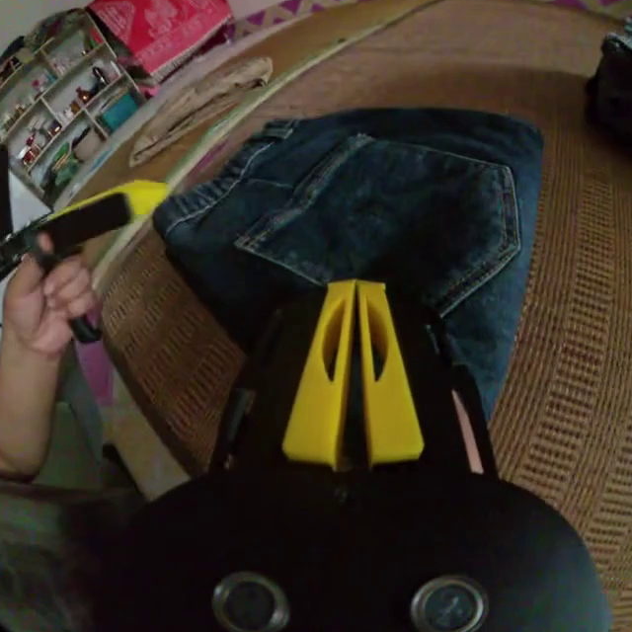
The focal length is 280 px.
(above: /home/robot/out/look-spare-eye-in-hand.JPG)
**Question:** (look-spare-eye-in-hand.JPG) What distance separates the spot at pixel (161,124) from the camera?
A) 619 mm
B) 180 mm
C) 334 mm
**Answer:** A

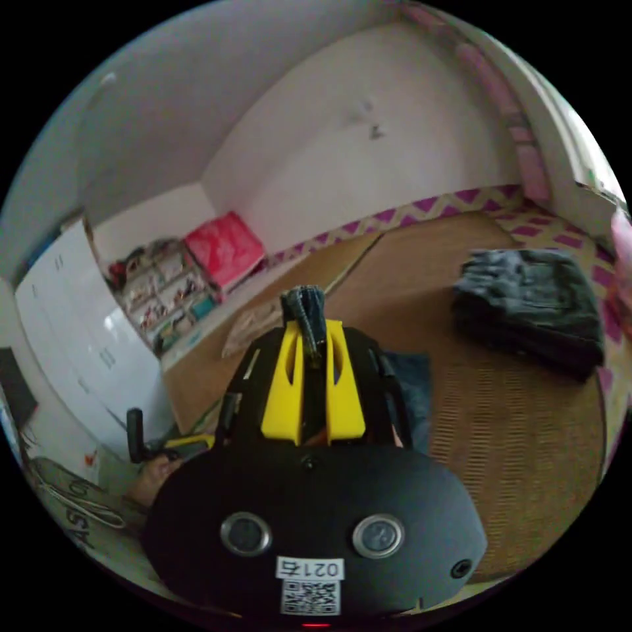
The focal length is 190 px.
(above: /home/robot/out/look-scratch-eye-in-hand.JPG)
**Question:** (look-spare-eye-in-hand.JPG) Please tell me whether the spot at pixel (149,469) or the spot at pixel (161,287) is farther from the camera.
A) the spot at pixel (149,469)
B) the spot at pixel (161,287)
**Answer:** B

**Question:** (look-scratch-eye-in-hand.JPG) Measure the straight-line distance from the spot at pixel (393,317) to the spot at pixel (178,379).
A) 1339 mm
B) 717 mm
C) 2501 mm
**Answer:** A

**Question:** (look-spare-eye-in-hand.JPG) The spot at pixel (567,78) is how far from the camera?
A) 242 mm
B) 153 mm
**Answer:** A

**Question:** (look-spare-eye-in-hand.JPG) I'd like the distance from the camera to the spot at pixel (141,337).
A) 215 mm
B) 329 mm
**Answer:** B

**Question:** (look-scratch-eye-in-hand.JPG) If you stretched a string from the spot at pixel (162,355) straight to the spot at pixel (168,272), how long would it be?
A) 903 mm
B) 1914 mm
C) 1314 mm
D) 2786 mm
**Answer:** C

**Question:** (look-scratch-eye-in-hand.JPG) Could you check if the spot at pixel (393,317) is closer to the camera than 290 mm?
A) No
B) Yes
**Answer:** A

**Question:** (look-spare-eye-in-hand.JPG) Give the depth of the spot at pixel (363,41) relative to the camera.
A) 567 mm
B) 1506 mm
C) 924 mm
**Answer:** A

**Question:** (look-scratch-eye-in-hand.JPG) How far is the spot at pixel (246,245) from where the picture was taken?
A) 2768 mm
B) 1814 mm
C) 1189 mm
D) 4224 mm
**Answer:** A

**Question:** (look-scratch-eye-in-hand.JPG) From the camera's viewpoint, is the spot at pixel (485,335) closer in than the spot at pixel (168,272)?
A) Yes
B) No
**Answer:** A

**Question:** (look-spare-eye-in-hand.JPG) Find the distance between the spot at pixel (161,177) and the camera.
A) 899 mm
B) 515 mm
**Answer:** B

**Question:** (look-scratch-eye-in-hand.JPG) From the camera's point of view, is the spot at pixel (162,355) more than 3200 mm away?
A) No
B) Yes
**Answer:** A

